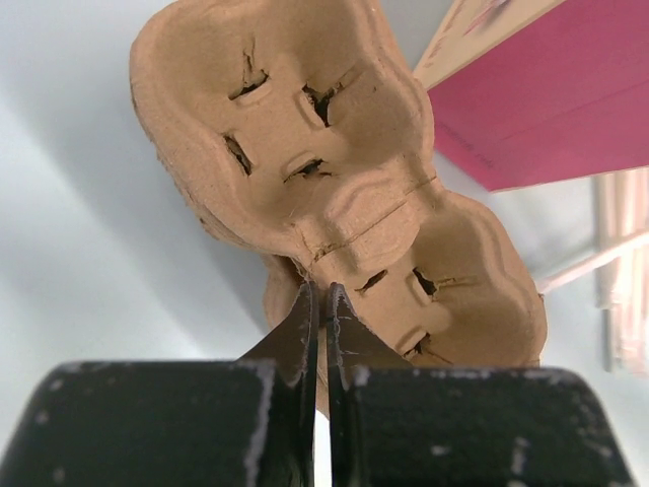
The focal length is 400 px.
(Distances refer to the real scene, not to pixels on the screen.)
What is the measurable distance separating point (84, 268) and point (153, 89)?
0.148 metres

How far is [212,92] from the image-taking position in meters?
0.162

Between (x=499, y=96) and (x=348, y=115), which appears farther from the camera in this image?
(x=499, y=96)

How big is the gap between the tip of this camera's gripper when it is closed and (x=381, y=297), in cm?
3.8

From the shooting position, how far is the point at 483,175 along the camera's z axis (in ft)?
0.997

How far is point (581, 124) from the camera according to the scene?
20.6 cm

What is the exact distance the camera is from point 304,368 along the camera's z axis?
75 mm

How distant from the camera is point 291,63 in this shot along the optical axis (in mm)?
171

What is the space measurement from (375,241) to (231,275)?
0.133 m

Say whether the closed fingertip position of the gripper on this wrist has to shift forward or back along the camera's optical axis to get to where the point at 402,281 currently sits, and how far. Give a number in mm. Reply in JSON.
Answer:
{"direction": "forward", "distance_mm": 34}

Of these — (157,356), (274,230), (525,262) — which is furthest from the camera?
(525,262)

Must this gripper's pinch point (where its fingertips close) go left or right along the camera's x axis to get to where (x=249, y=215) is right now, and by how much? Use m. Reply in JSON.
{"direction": "left", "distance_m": 0.026}

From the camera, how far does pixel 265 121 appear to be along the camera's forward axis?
0.172 meters

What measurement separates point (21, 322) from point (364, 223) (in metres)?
0.208

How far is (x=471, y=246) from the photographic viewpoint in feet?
0.558

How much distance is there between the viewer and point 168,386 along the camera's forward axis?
3.3 cm

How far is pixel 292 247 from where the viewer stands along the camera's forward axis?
0.142 meters

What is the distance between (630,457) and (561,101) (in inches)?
13.44

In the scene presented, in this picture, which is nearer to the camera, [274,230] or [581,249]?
[274,230]

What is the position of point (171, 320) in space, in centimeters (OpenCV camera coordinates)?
(-9.7, 4.6, 24.5)

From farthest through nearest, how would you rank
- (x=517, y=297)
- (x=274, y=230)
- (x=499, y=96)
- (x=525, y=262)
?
(x=525, y=262) > (x=499, y=96) > (x=517, y=297) > (x=274, y=230)

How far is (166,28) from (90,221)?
145 mm

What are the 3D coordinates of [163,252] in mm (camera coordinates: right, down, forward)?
(-101, 3, 244)

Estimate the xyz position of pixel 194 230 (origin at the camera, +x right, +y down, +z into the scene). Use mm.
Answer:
(-84, -10, 249)

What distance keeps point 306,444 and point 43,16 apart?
11.10 inches

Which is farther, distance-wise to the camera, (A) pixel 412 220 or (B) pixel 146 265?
(B) pixel 146 265

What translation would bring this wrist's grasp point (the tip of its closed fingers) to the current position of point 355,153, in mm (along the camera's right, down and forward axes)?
(14, -59, 25)
